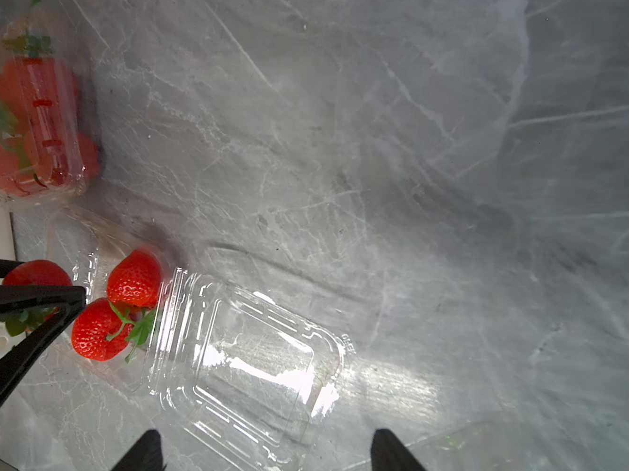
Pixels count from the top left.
Query: how far between the strawberry near column 133, row 283 and the container near column 240, row 366
No need to be exact. Reply in plain English.
Result: roughly 8 cm
Query: Width across the strawberry near column 133, row 283, please. No need to be exact. Reply in plain English.
Result: Close to 3 cm.
Query: Give the depth of the container near column 240, row 366 relative to the camera. No need to be exact. Reply in plain English.
Result: Roughly 21 cm from the viewpoint.
